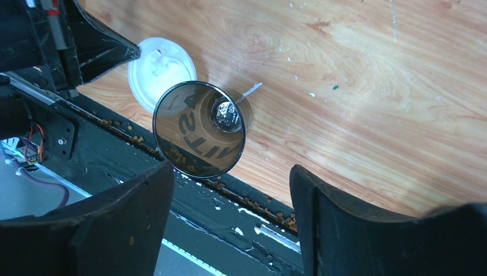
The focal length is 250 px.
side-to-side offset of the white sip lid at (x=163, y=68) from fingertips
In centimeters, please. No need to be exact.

left by 9

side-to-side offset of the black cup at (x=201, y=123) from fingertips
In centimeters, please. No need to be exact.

left by 4

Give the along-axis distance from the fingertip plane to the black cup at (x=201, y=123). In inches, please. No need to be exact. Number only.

4

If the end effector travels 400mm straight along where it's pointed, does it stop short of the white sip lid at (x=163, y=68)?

no

